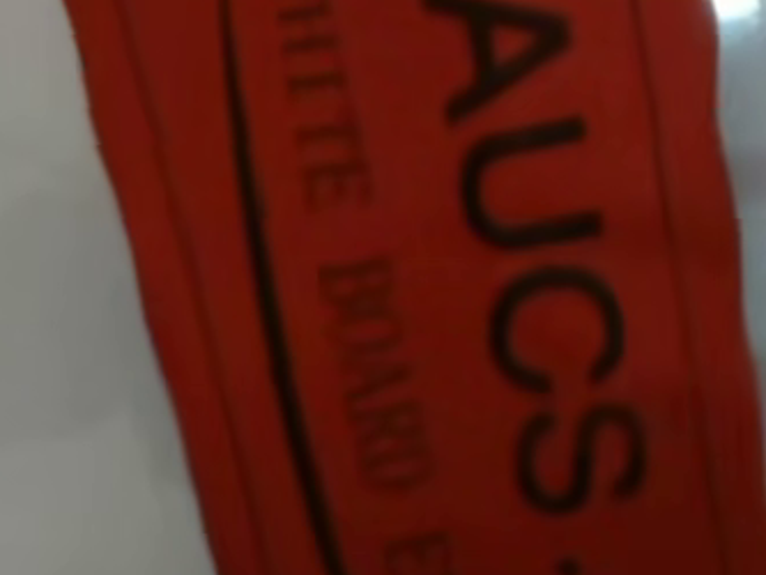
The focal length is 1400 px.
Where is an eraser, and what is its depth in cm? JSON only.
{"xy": [433, 307], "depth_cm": 12.7}
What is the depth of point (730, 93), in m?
0.15
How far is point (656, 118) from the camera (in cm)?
12.3
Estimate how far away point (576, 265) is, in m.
0.13
